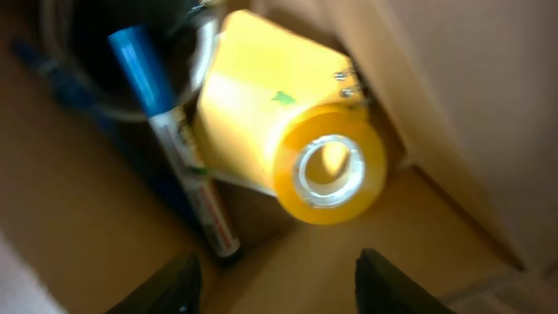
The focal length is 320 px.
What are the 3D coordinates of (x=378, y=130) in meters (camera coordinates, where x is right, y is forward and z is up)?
(0.054, 0.172, 0.015)

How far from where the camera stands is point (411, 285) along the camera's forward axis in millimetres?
69

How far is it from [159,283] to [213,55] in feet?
0.388

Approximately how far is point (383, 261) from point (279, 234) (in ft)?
0.399

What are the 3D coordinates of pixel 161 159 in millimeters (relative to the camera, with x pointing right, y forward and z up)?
(-71, 190, -1)

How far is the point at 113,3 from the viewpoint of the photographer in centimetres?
17.0

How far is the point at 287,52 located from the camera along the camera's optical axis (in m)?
0.155

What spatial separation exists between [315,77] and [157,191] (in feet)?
0.376

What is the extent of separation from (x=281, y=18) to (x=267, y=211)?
0.362 feet

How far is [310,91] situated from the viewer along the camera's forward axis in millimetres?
155

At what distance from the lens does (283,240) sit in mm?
193

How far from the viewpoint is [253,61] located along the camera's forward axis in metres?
0.156

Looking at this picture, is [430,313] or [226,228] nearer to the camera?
[430,313]

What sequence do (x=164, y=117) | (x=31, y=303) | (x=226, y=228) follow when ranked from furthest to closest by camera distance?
(x=31, y=303), (x=226, y=228), (x=164, y=117)

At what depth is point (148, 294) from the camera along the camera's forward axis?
0.214 ft

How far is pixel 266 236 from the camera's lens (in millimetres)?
200

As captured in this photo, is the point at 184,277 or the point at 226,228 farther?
the point at 226,228

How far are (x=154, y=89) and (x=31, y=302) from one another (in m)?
0.223

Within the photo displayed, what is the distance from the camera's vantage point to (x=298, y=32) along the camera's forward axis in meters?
0.166

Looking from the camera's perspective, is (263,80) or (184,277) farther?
(263,80)

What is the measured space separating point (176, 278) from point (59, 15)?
6.65 inches

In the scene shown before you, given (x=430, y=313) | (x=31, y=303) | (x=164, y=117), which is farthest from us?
(x=31, y=303)

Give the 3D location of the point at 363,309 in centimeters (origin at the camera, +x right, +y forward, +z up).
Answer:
(2.4, 8.8, -4.3)
